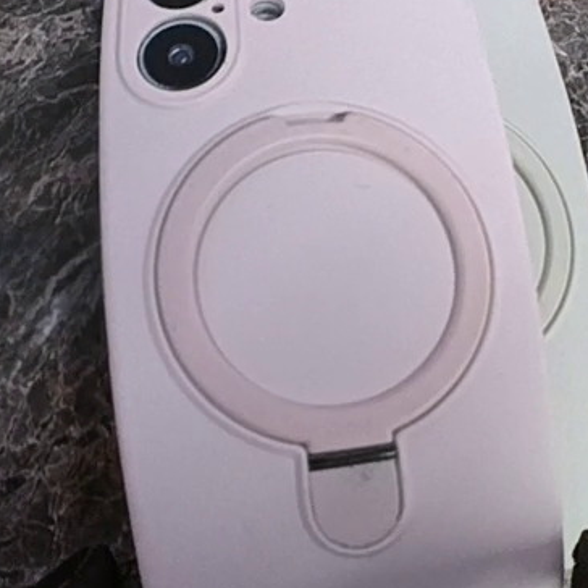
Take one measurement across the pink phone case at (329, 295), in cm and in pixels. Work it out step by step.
Real span ≈ 7.3 cm
Edges: (107, 318), (530, 275)
Span in the image = √((530 − 107)² + (318 − 275)²) = 425 px
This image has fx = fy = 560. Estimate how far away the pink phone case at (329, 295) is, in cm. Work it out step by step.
Depth = focal length × real span ÷ span in the image = 560 × 7.3 ÷ 425 = 9.6 cm
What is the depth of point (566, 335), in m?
0.108
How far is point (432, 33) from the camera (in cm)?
10.0
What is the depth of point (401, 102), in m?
0.096
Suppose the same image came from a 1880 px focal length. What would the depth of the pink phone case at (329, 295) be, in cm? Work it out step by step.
Depth = focal length × real span ÷ span in the image = 1880 × 7.3 ÷ 425 = 32.3 cm
